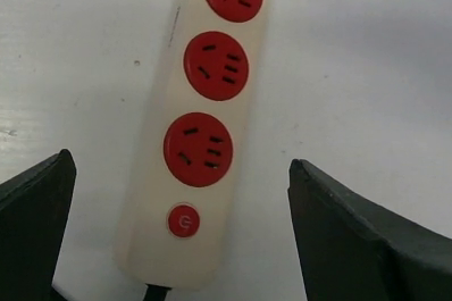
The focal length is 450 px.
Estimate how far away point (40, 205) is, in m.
0.118
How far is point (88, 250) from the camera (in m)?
0.223
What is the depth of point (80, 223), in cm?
22.4
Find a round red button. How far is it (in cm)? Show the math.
Position in the image: (183, 219)
Opposite edges: (167, 221), (199, 221)
Size in pixels = 199 - 167 = 32 px
Actual size ~ 1.5 cm
Distance = focal length * actual size / size in pixels = 450 * 1.5 / 32 = 21.1 cm
